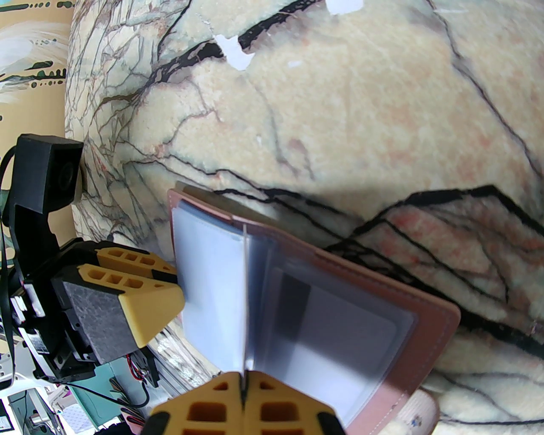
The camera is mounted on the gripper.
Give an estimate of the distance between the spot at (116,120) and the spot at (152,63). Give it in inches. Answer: 3.3 inches.
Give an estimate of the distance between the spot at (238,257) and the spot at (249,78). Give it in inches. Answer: 3.1 inches.
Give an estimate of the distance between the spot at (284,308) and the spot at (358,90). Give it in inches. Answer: 3.4 inches.
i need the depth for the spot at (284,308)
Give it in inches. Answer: 4.4 inches.
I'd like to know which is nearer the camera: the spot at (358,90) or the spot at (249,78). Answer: The spot at (358,90).
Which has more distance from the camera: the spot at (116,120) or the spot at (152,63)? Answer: The spot at (116,120).
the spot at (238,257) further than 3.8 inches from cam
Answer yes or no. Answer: Yes.
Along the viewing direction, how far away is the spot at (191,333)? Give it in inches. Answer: 6.9 inches.
